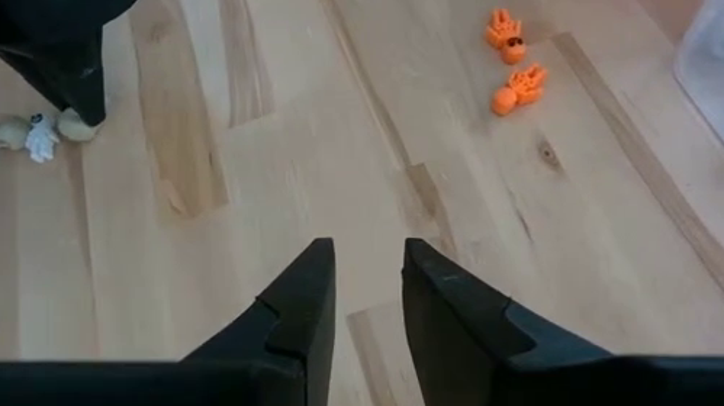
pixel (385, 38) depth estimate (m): 0.294
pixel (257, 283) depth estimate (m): 0.247
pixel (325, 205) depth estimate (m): 0.259
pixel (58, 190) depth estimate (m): 0.282
